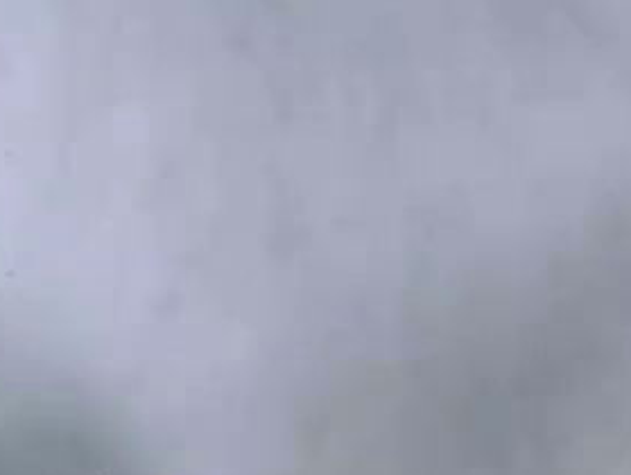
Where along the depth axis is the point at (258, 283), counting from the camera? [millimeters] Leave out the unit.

138

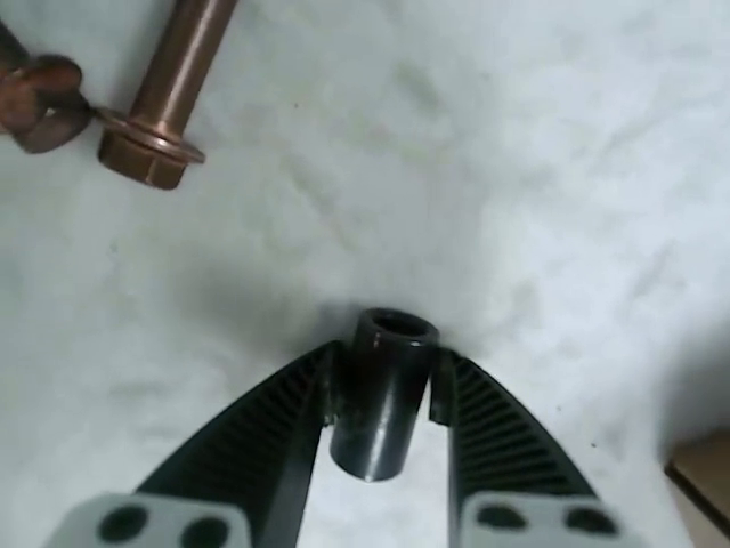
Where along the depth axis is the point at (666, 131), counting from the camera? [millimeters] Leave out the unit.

121

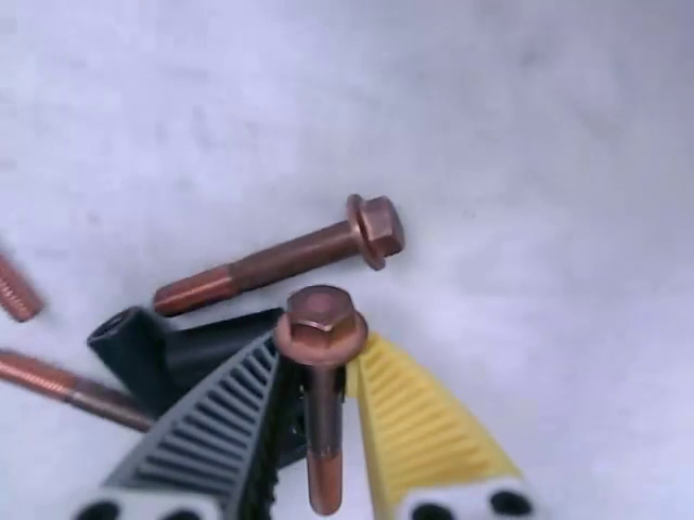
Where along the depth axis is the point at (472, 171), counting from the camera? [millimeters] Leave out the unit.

122

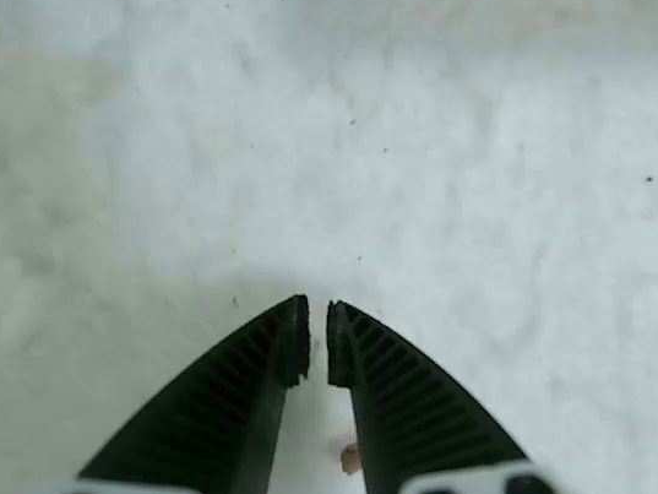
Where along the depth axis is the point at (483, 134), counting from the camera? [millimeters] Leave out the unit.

160

